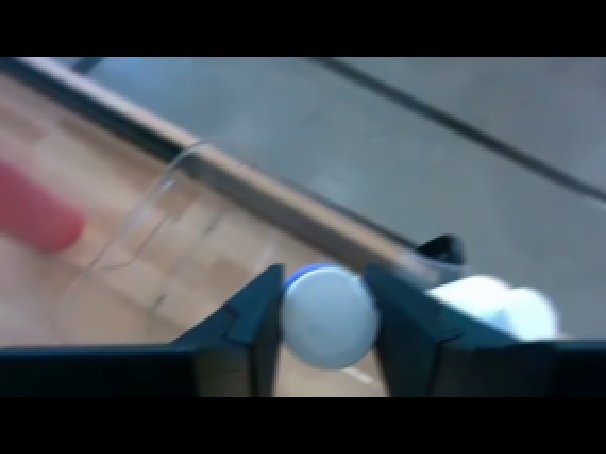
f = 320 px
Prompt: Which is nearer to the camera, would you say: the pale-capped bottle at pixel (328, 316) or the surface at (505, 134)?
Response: The pale-capped bottle at pixel (328, 316)

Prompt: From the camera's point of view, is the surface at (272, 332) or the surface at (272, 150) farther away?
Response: The surface at (272, 150)

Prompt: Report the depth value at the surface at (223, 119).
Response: 1.36 m

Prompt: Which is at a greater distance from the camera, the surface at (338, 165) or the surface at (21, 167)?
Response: The surface at (338, 165)

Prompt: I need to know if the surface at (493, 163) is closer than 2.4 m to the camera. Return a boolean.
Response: True

